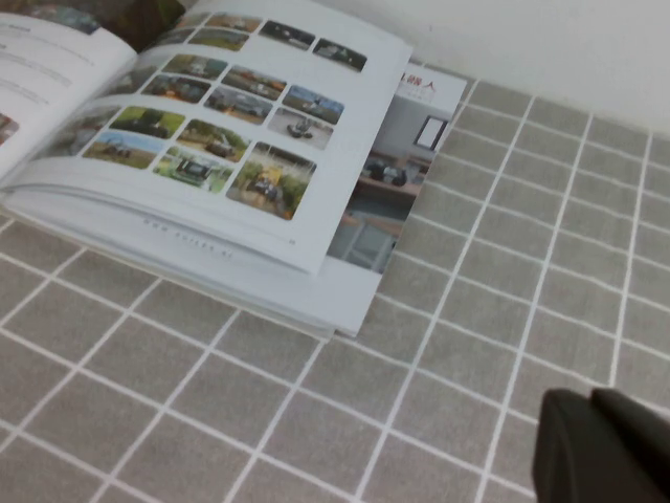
Input: Depth reading at point (546, 387) (centimetres)?
Output: The range from the camera to point (546, 387) is 33.8 cm.
Input: Compute the depth of point (297, 82) in camera coordinates. I need it in centimetres.
Output: Point (297, 82) has a depth from the camera of 45.0 cm.
Input: Which sits in front relative to the camera, point (535, 420) or point (498, 45)?
Output: When point (535, 420) and point (498, 45) are compared by distance to the camera, the closer is point (535, 420).
Input: Based on this photo, what's the distance between point (297, 82) and point (498, 45) (centimetres)?
Output: The segment joining point (297, 82) and point (498, 45) has a length of 18.8 cm.
Input: Please tell me whether point (245, 87) or point (462, 445) is farther from the camera.
Output: Checking point (245, 87) against point (462, 445), the farther from the camera turns out to be point (245, 87).
Input: Estimate how far from the lens point (509, 124) is. I need it in centimetres.
Output: From the look of it, point (509, 124) is 50.9 cm from the camera.
Input: Point (535, 420) and point (462, 445): distance (centimetres)?
Output: The 3D distance between point (535, 420) and point (462, 445) comes to 4.4 cm.
